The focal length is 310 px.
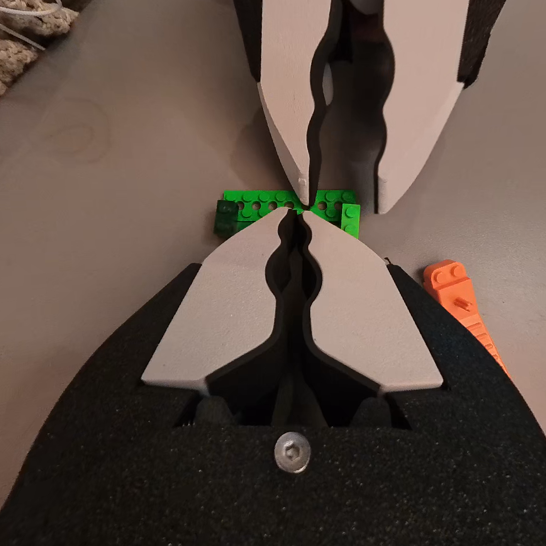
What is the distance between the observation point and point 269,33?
0.107m

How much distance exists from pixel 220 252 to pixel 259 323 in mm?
32

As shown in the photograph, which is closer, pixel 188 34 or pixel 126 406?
pixel 126 406

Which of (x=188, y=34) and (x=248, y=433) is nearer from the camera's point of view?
(x=248, y=433)

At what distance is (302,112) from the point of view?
0.377 feet

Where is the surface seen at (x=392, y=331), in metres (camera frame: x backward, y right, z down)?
(-0.074, 0.029, 0.013)

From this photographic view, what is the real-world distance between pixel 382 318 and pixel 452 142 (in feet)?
0.413

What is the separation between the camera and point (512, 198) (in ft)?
0.463

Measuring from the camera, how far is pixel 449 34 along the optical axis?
0.087 m

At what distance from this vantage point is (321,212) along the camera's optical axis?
0.476 ft

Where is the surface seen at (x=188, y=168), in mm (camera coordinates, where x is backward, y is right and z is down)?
(-159, -43, -56)

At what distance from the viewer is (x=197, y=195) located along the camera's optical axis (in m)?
0.156

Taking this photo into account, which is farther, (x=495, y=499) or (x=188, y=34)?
(x=188, y=34)

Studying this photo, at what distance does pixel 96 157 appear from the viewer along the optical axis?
165 millimetres

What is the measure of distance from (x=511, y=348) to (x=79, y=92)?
254 mm

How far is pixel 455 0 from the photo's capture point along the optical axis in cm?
8.3

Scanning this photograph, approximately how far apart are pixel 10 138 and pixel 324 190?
0.170 metres

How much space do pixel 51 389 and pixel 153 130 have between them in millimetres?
130

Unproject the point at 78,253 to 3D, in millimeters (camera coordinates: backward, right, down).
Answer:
(-156, -92, -11)

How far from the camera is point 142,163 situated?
16.2 cm

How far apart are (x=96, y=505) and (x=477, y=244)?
6.22 inches
